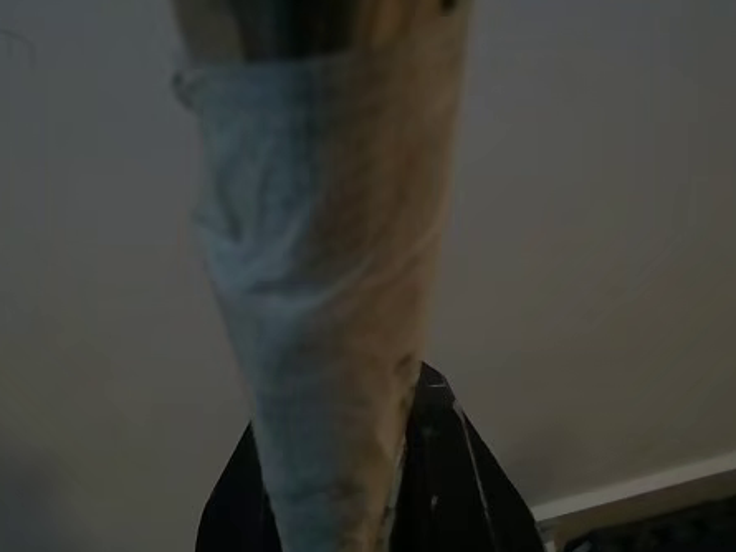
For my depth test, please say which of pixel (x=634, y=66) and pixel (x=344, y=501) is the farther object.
pixel (x=634, y=66)
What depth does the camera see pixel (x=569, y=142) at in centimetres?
~39.3 cm
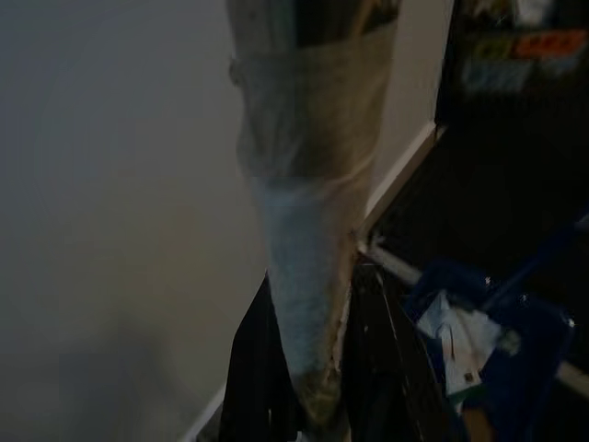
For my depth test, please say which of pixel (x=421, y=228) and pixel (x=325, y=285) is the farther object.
pixel (x=421, y=228)
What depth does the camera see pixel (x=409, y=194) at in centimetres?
~82.5 cm
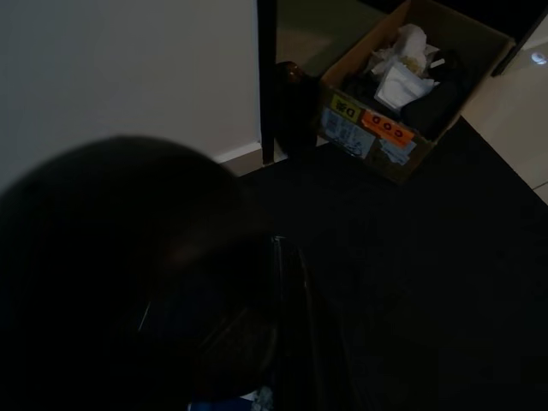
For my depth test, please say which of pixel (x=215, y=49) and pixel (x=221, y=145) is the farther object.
pixel (x=221, y=145)
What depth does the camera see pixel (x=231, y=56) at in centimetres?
~55.1 cm
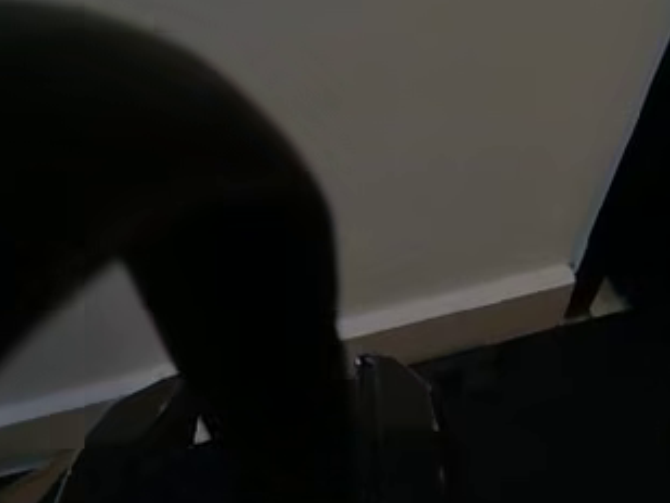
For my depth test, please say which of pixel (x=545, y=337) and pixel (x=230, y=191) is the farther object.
pixel (x=545, y=337)
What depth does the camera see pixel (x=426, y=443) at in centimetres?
~7.8 cm
